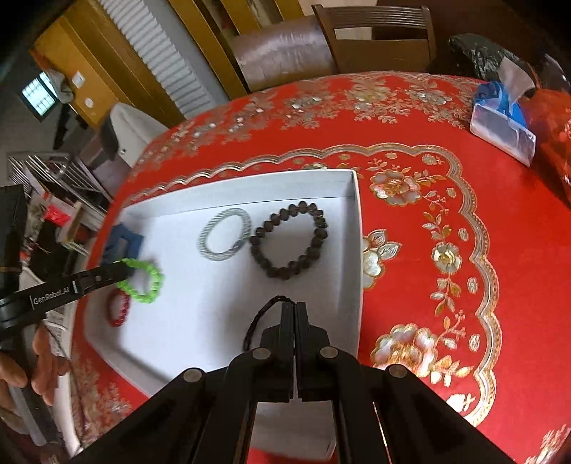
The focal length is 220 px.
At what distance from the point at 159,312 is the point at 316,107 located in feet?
1.131

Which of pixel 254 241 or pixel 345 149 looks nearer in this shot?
pixel 254 241

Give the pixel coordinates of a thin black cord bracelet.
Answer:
(255,323)

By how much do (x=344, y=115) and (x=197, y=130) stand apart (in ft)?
0.983

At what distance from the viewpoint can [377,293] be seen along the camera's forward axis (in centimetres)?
15.1

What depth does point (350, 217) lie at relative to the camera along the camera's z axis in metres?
0.181

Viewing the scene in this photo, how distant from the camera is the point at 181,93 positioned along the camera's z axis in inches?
28.96

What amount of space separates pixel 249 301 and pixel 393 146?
218 mm

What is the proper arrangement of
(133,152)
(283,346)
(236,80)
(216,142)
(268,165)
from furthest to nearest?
1. (236,80)
2. (133,152)
3. (216,142)
4. (268,165)
5. (283,346)

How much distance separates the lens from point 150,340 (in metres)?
0.191

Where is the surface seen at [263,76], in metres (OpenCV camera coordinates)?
(-0.095, -0.675, 0.639)

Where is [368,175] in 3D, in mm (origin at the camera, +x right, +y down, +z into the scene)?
(79, -77, 198)

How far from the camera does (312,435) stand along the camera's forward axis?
117 mm

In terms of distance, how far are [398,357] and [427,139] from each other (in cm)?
23.3

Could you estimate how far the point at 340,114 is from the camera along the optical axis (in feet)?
0.837

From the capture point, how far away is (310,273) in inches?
6.70

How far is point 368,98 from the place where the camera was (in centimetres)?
25.9

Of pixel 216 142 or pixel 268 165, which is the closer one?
pixel 268 165
